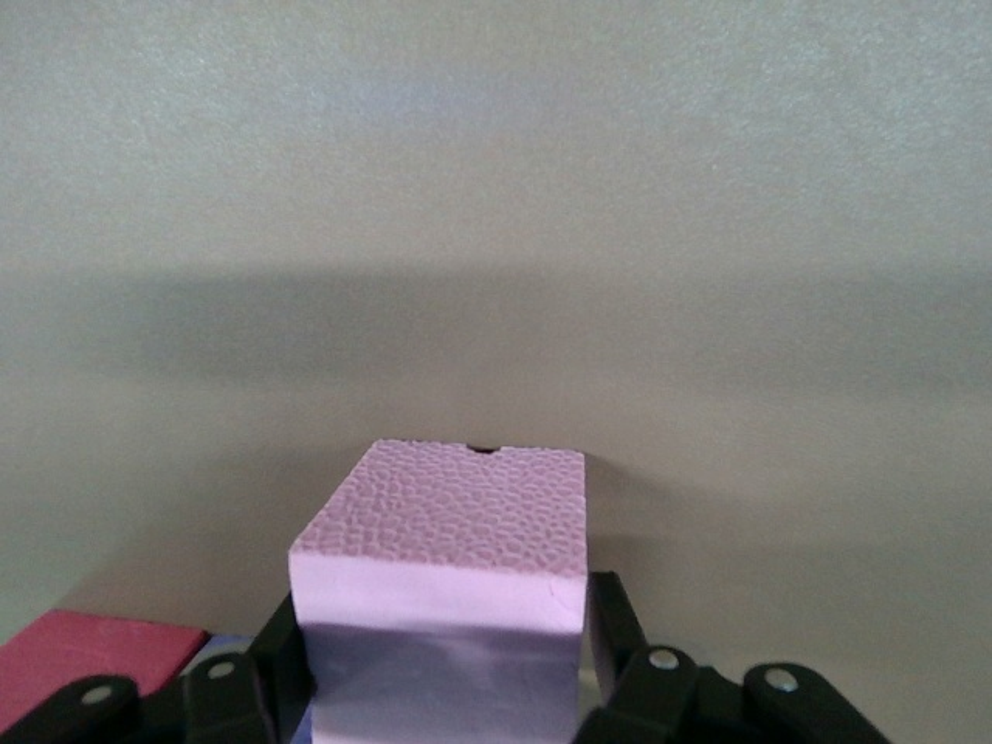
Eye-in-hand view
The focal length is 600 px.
Input: My fingers need to get to the pink block located at 442,582. Left or right, up or down, forward or back, by how much each? Report lengths in mm.
Output: left by 1, up by 23 and back by 40
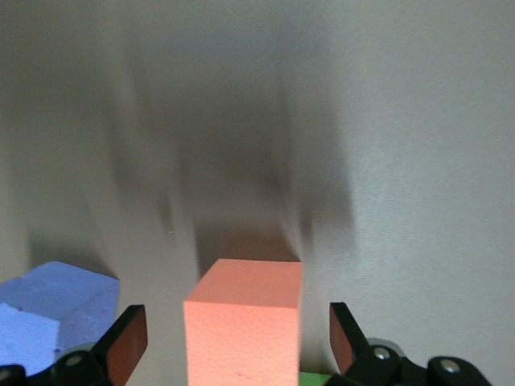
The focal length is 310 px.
Input: My fingers need to get to the orange cube located at 241,329. Left or right, up or down, forward or back, by how much each? Report lengths in mm.
Output: right by 1, down by 9 and back by 6
